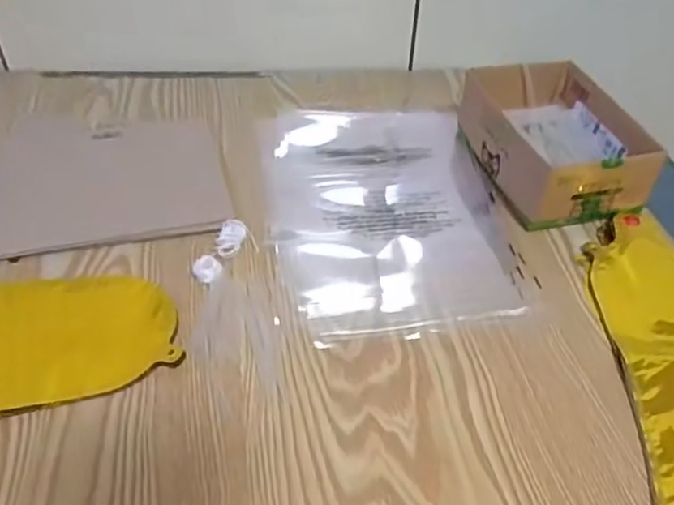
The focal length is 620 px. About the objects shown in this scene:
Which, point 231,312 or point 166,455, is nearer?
point 166,455

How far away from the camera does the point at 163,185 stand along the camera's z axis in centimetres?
59.0

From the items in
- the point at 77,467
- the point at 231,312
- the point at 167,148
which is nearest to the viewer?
the point at 77,467

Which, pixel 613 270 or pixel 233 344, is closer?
pixel 233 344

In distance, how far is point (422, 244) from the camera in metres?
0.542

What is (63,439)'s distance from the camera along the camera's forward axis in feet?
1.300

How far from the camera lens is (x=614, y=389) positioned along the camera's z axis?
1.391 feet

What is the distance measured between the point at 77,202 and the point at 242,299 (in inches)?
7.76

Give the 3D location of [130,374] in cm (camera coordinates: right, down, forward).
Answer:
(-14.0, 8.4, 43.1)

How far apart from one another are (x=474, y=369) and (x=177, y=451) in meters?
0.210

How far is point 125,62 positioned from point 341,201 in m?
0.357

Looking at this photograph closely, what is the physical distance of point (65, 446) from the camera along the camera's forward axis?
393 millimetres

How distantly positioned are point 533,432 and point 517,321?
0.332 ft

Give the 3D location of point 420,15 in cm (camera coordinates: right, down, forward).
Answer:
(10.4, -29.1, 76.7)

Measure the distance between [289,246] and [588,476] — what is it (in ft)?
0.962

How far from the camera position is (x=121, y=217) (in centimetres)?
56.4

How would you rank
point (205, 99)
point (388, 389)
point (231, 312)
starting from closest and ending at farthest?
point (388, 389)
point (231, 312)
point (205, 99)

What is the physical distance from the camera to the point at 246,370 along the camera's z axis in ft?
1.423

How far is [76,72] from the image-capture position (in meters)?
0.752

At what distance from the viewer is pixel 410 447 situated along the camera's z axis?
1.286ft

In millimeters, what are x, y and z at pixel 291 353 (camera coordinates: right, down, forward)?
(-32, 74, 447)

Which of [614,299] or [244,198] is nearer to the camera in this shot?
[614,299]

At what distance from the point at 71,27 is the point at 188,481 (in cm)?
56.7
